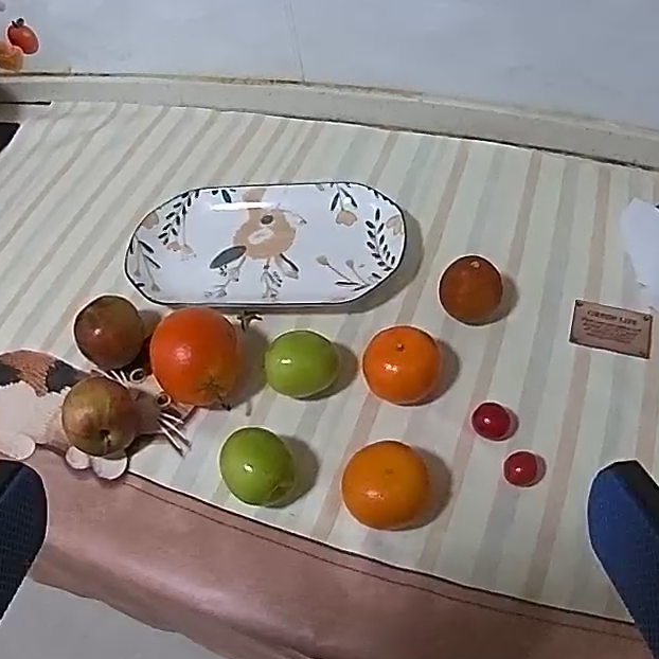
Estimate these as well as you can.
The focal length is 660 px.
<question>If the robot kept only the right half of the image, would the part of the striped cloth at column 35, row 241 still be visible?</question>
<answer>no</answer>
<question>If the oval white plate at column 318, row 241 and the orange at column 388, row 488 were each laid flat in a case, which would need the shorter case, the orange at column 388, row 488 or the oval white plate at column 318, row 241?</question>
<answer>the orange</answer>
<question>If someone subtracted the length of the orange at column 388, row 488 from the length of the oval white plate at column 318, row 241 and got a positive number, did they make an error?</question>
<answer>no</answer>
